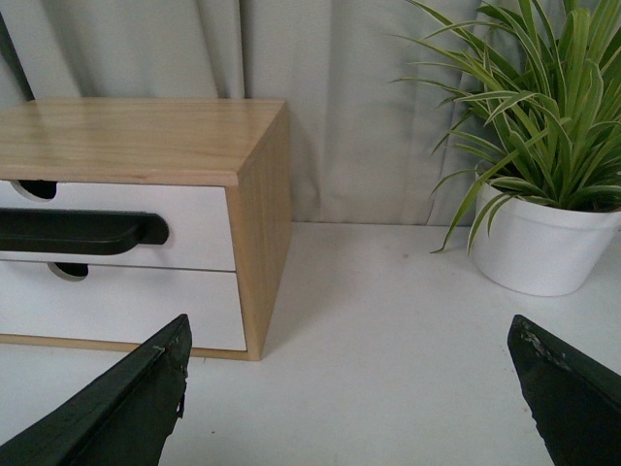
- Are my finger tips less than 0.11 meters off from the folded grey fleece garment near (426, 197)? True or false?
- I don't see a folded grey fleece garment.
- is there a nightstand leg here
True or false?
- false
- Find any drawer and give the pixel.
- (195, 208)
